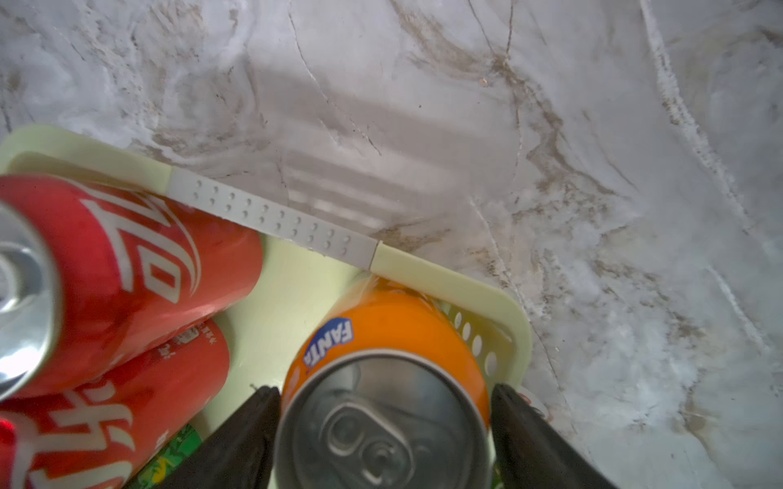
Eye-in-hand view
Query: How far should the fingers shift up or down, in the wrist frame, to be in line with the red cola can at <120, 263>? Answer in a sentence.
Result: In the wrist camera image, the vertical offset of the red cola can at <120, 263> from the gripper's pointing line is 5 cm up.
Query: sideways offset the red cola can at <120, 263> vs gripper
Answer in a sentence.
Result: The side offset from the fingertips to the red cola can at <120, 263> works out to 8 cm to the left.
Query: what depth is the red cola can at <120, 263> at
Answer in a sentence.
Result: The image puts the red cola can at <120, 263> at a depth of 8 cm.
